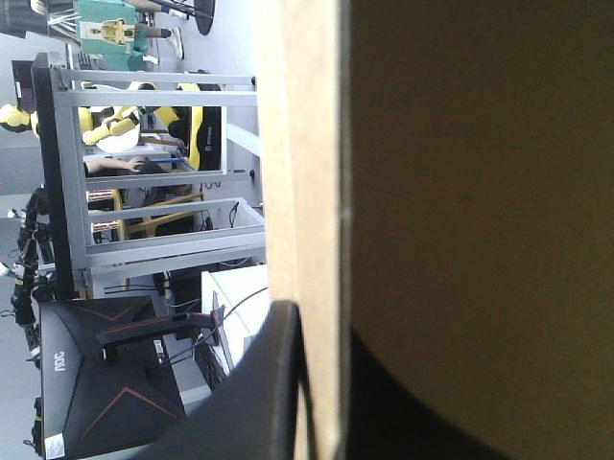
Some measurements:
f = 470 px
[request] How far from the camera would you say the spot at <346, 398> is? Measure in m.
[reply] 0.074
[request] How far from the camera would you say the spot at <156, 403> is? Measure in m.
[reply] 1.525
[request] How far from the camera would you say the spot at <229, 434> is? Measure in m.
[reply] 0.063
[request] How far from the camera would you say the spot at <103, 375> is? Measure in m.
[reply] 1.618
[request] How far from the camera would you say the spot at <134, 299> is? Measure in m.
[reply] 2.050
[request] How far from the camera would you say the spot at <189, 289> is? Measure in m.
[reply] 2.566
